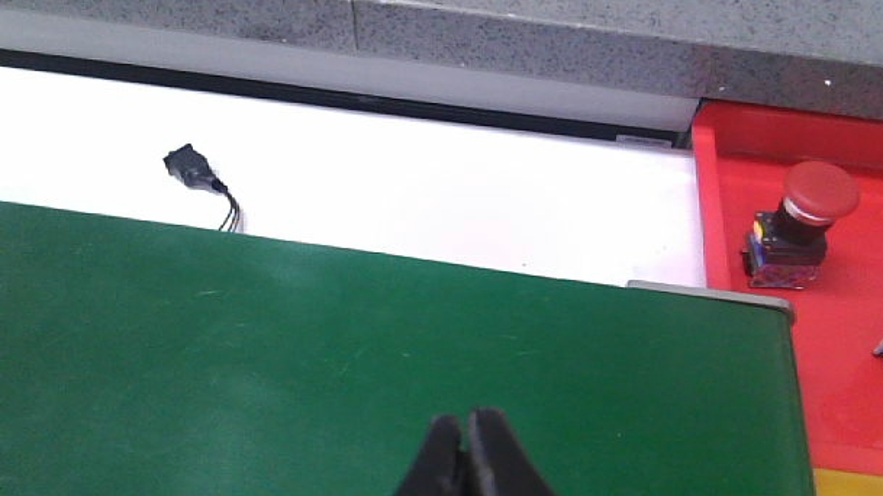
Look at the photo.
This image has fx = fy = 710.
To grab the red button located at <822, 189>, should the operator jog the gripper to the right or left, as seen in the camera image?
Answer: Right
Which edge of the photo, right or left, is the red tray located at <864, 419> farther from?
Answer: Left
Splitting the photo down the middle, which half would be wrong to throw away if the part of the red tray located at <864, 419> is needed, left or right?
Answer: Right
